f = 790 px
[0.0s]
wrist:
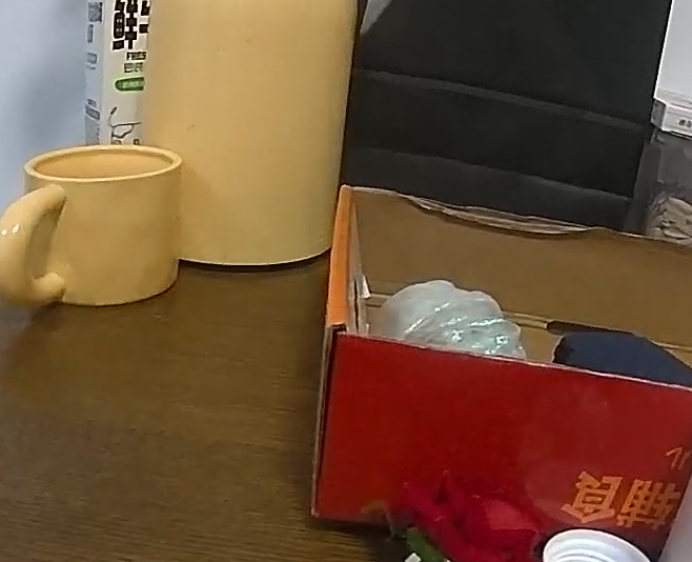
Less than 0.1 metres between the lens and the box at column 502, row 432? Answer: no
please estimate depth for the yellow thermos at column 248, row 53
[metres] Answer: 0.475
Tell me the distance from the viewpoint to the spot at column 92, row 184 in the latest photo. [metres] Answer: 0.418
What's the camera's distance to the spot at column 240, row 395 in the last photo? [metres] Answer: 0.364
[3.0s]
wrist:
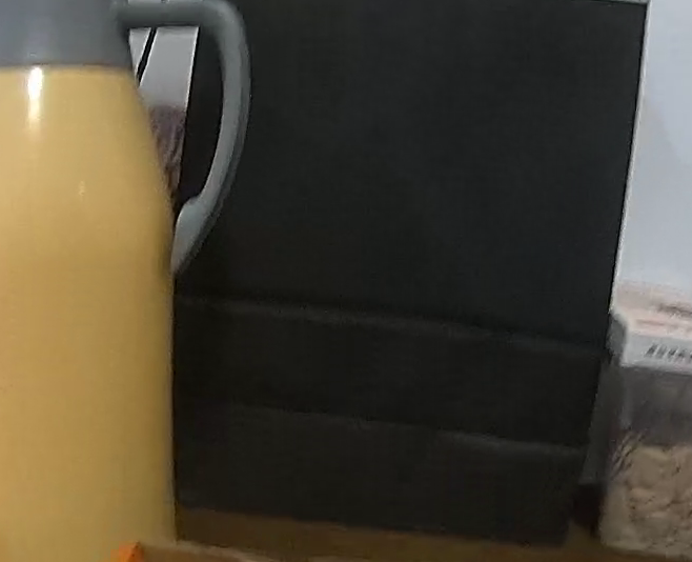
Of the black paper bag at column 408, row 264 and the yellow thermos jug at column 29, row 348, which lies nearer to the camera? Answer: yellow thermos jug
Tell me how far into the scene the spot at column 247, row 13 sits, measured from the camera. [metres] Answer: 0.446
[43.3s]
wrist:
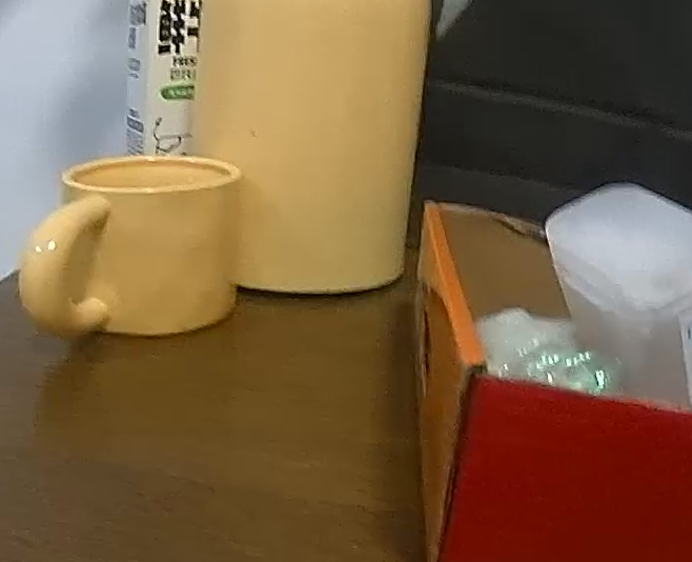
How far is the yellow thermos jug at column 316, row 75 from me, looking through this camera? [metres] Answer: 0.431
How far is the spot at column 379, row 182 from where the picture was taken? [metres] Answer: 0.467
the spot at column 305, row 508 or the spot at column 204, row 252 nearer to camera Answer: spot at column 305, row 508
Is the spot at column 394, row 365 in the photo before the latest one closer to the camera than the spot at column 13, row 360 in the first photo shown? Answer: no
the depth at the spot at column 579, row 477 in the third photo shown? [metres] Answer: 0.186
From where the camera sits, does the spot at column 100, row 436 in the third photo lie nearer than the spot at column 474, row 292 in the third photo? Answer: yes
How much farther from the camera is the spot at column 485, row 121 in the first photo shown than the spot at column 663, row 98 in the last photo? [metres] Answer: 0.081
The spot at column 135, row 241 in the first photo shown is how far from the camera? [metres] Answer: 0.443
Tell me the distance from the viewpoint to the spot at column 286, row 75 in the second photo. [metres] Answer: 0.447
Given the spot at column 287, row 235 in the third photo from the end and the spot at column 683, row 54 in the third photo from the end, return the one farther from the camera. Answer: spot at column 683, row 54 in the third photo from the end
